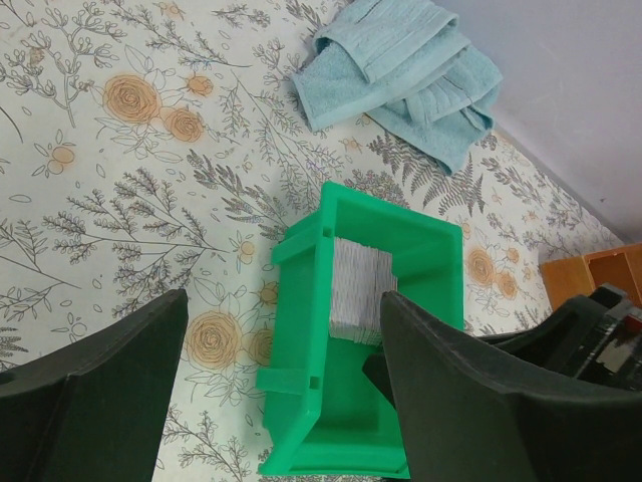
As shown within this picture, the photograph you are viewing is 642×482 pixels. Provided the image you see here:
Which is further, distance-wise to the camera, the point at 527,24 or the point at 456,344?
the point at 527,24

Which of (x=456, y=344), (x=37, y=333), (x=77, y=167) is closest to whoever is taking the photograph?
(x=456, y=344)

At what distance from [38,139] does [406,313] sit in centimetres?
26.3

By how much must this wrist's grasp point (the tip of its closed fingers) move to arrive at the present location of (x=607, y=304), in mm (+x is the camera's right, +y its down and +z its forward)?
(145, 9, 59)

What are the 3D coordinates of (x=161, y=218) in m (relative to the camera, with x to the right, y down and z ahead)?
(-0.111, -0.016, 0.292)

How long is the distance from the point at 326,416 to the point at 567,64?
42.8 centimetres

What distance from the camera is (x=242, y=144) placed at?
341 millimetres

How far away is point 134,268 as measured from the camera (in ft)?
0.90

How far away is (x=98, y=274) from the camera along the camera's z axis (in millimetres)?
263

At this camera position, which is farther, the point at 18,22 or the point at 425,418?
the point at 18,22

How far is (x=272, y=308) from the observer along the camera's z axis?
31.9 cm

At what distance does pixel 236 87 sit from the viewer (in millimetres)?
352

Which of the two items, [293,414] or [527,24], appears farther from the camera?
[527,24]

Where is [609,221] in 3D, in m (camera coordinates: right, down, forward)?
(0.396, -0.027, 0.618)

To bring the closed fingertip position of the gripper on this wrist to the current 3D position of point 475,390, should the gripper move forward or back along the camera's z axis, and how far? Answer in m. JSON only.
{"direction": "back", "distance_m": 0.070}

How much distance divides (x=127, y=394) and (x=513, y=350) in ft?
0.49

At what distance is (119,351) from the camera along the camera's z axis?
0.09 meters

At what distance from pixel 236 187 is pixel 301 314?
11.5 centimetres

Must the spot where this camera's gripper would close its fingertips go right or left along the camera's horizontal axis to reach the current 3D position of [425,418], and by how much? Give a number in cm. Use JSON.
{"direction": "right", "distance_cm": 3.8}

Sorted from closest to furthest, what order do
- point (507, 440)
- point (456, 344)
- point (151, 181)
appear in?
point (507, 440) < point (456, 344) < point (151, 181)

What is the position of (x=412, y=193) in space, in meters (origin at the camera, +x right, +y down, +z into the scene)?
(0.088, -0.046, 0.427)

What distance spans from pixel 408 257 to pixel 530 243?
0.24m

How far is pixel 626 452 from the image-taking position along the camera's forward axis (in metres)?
0.05

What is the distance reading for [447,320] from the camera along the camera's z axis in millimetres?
305

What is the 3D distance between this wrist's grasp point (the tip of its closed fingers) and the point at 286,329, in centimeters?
15.2

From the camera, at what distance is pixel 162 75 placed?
1.048 ft

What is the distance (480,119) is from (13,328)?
44.6 centimetres
